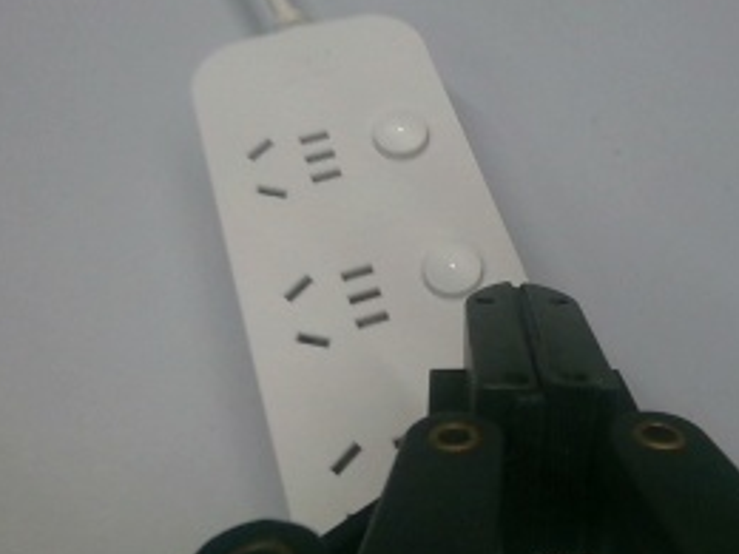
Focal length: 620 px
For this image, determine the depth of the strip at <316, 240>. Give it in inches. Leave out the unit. 6
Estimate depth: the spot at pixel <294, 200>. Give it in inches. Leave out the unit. 6
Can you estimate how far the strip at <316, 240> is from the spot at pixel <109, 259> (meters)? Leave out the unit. 0.07
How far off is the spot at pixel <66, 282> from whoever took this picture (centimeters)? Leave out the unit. 19
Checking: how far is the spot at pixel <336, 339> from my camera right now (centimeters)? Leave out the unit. 14
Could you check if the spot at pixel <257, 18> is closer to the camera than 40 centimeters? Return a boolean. true
